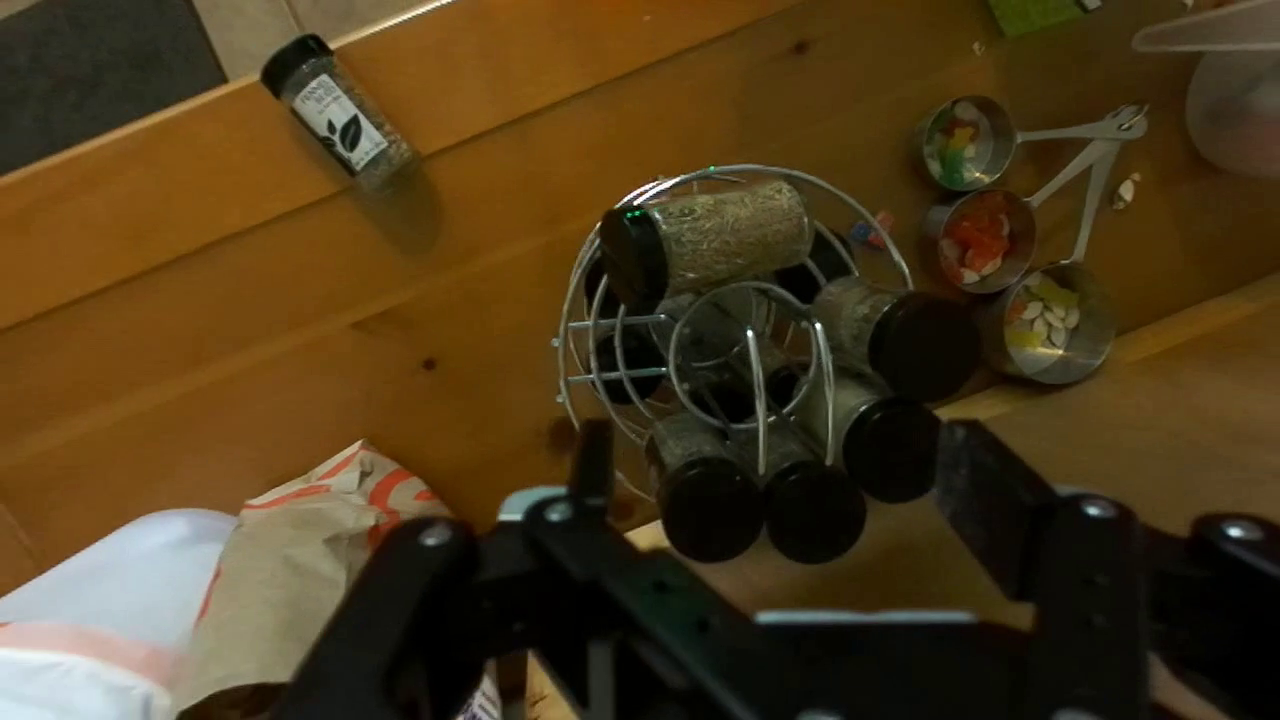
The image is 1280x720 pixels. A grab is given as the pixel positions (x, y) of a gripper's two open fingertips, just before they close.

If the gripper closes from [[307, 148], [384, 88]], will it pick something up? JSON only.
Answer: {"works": true}

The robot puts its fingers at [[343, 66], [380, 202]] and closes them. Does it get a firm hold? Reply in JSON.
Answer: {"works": false, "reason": "finger_hits_object"}

